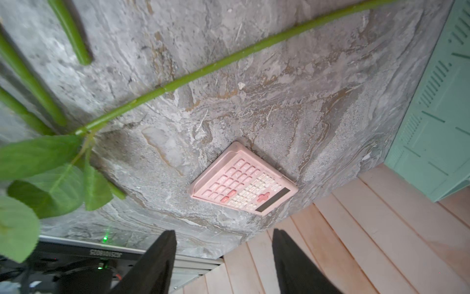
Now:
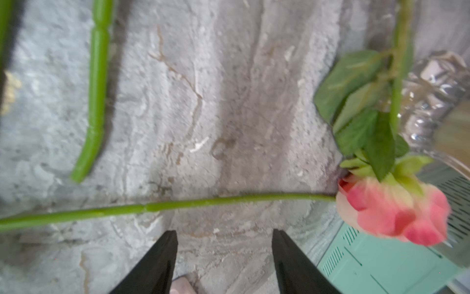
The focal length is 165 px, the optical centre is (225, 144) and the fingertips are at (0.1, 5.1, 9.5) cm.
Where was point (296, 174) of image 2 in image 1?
out of view
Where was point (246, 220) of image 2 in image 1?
[271, 61]
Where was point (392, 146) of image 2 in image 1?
out of view
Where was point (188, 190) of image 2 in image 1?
[183, 44]
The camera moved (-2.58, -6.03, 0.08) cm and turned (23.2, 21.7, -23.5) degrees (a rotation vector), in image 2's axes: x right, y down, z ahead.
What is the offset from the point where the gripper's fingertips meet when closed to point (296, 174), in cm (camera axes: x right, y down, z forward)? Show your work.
In image 1: out of view, so can't triangulate
Depth by eye: about 14.7 cm
Right of the camera: about 6.4 cm
Down from the camera: about 2.5 cm
Offset = (right, down, depth) - fingertips = (6.4, 2.5, 14.7) - (0.1, 5.1, 9.5) = (6.3, -2.6, 5.2) cm
Is that point where the fingertips would close? no
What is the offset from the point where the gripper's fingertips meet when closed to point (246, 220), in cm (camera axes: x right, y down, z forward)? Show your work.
In image 1: (271, 61)
Lens distortion: small, but non-square pixels can throw off triangulation
Depth by eye: about 15.1 cm
Right of the camera: about 1.9 cm
Down from the camera: about 6.4 cm
Offset = (right, down, depth) - fingertips = (1.9, 6.4, 15.1) - (0.1, 5.1, 9.5) = (1.8, 1.3, 5.6) cm
Is that point where the fingertips would close? no
